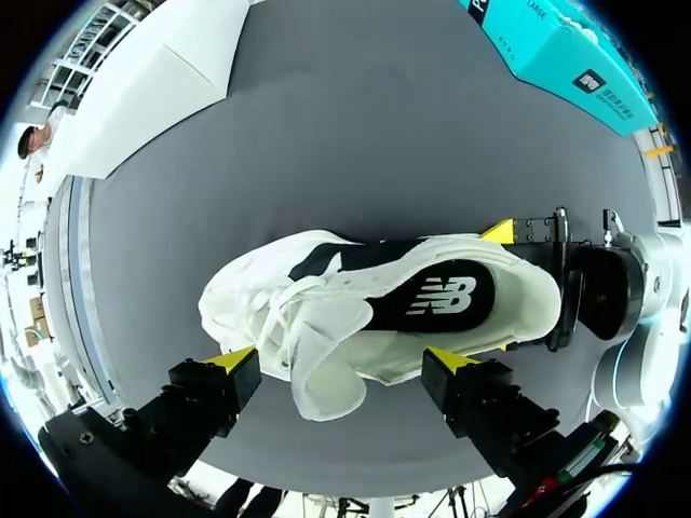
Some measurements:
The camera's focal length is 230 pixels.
Operator: What is the true 3D distance from the spot at x=245, y=428 to the spot at x=216, y=382? Report lengths in centimeters.
Robot: ~30.7 cm
Operator: What is the true 3D distance from the spot at x=507, y=209 to the spot at x=261, y=272? Report lengths in centimeters.
Robot: ~24.8 cm
Operator: What is the true 3D distance from the spot at x=475, y=172 to the spot at x=290, y=97? Report lengths in centimeters.
Robot: ~21.8 cm
Operator: Okay, how far behind the spot at x=216, y=382 does the spot at x=475, y=172 sit? Report lengths in centimeters.
Robot: ~12.8 cm
Operator: From where this photo was taken, how far away is the spot at x=245, y=428? Report lengths in centimeters.
Robot: ~26.0 cm
Operator: I'm trying to figure out if the spot at x=337, y=427 or the spot at x=261, y=272 is closer to the camera. Which?
Robot: The spot at x=261, y=272
